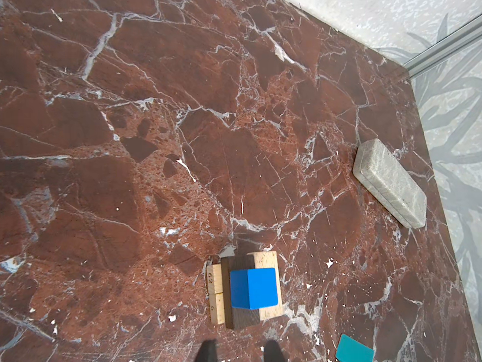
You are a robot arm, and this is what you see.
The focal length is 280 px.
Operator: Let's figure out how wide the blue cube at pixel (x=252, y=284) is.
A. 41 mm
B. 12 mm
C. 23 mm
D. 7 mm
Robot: A. 41 mm
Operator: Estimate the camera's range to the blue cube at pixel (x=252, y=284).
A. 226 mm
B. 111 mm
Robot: A. 226 mm
